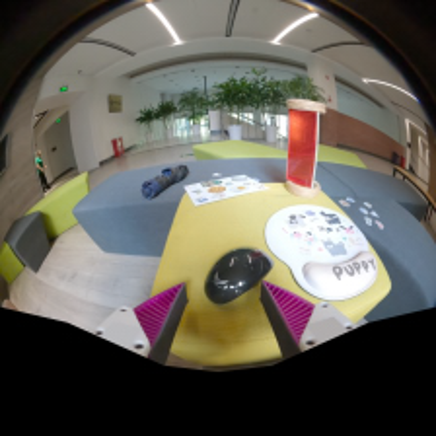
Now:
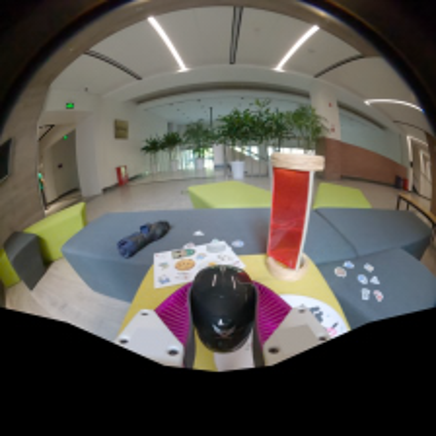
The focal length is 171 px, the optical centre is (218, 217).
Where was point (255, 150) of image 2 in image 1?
[251, 116]
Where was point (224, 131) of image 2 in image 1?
[220, 98]
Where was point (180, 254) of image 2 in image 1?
[208, 183]
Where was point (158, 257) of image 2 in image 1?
[189, 188]
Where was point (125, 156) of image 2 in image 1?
[120, 128]
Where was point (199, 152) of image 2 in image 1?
[194, 119]
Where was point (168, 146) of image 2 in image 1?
[162, 115]
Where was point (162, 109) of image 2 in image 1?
[155, 81]
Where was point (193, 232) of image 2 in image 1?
[212, 174]
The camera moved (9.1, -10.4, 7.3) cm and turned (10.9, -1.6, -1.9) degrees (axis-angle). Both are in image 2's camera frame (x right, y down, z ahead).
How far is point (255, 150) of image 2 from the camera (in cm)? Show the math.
Same point in image 1: (251, 116)
Lens distortion: too large to triangulate
Estimated depth ≈ 461.5 cm
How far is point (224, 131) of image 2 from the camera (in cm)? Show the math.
Same point in image 1: (220, 98)
Lens distortion: too large to triangulate
Estimated depth ≈ 346.8 cm
